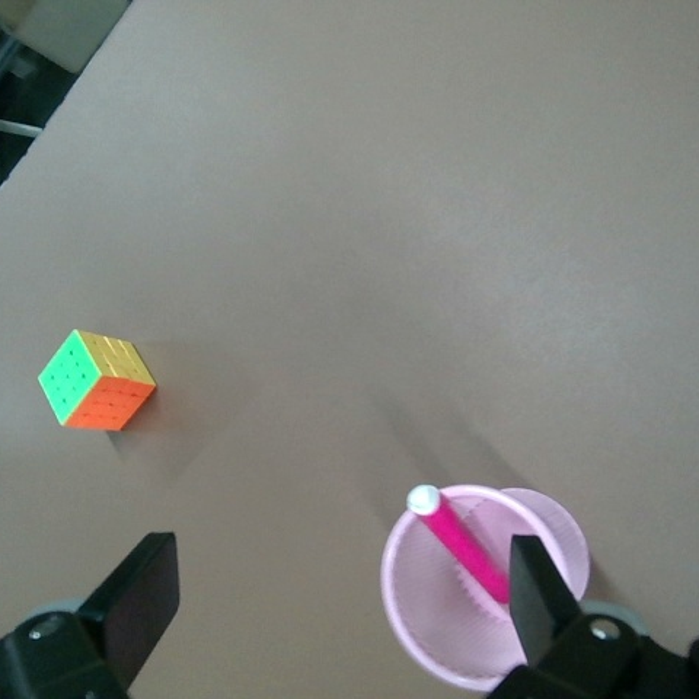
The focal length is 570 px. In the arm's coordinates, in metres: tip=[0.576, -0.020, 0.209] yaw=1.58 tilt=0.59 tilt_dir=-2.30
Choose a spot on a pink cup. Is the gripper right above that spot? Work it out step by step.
Pink cup: at (452, 626)
Where the gripper would land: (479, 549)
Error right in the image ≈ -0.027 m
Error up in the image ≈ -0.041 m
Image right, in the arm's axes = (cos(yaw), sin(yaw)) = (cos(1.58), sin(1.58)) = (-0.009, 1.000)
Image up, in the arm's axes = (-sin(yaw), cos(yaw)) = (-1.000, -0.009)
Move = error right · image right + error up · image up = -0.027 · (-0.009, 1.000) + (-0.041) · (-1.000, -0.009) = (0.041, -0.027) m
New position = tip + move = (0.576, -0.020) + (0.041, -0.027) = (0.617, -0.047) m
Distance to move = √(0.041² + (-0.027)²) = 0.049 m
Lined up (within 0.02 m)? 0.049 ≥ 0.02, so no
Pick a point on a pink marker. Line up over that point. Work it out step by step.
Pink marker: at (428, 503)
Where the gripper would land: (479, 549)
Error right in the image ≈ -0.012 m
Error up in the image ≈ 0.022 m
Image right, in the arm's axes = (cos(yaw), sin(yaw)) = (cos(1.58), sin(1.58)) = (-0.009, 1.000)
Image up, in the arm's axes = (-sin(yaw), cos(yaw)) = (-1.000, -0.009)
Move = error right · image right + error up · image up = -0.012 · (-0.009, 1.000) + 0.022 · (-1.000, -0.009) = (-0.022, -0.012) m
New position = tip + move = (0.576, -0.020) + (-0.022, -0.012) = (0.554, -0.032) m
Distance to move = √((-0.022)² + (-0.012)²) = 0.025 m
Lined up already (within 0.02 m)? 0.025 ≥ 0.02, so no
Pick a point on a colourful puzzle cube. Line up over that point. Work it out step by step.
Colourful puzzle cube: at (95, 382)
Where the gripper would land: (479, 549)
Error right in the image ≈ -0.315 m
Error up in the image ≈ 0.127 m
Image right, in the arm's axes = (cos(yaw), sin(yaw)) = (cos(1.58), sin(1.58)) = (-0.009, 1.000)
Image up, in the arm's axes = (-sin(yaw), cos(yaw)) = (-1.000, -0.009)
Move = error right · image right + error up · image up = -0.315 · (-0.009, 1.000) + 0.127 · (-1.000, -0.009) = (-0.124, -0.316) m
New position = tip + move = (0.576, -0.020) + (-0.124, -0.316) = (0.452, -0.336) m
Distance to move = √((-0.124)² + (-0.316)²) = 0.339 m
Lined up already (within 0.02 m)? 0.339 ≥ 0.02, so no
